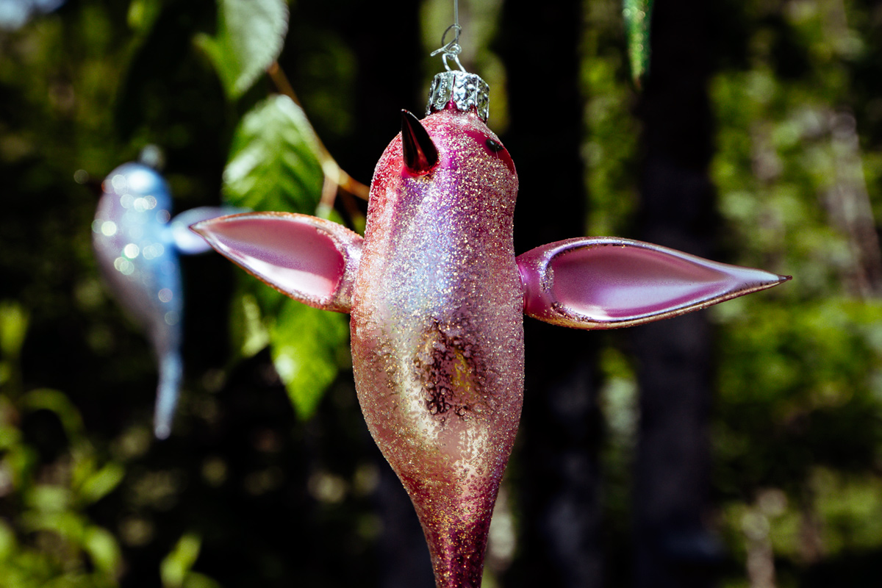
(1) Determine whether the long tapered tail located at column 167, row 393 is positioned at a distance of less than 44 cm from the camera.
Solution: Yes
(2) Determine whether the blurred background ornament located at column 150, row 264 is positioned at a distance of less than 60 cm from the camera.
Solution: Yes
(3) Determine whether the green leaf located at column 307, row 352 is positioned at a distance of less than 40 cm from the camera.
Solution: Yes
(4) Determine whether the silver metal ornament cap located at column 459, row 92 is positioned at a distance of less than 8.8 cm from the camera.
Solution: No
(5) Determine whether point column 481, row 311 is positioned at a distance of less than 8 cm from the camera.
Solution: No
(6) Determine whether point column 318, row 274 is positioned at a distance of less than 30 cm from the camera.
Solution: Yes
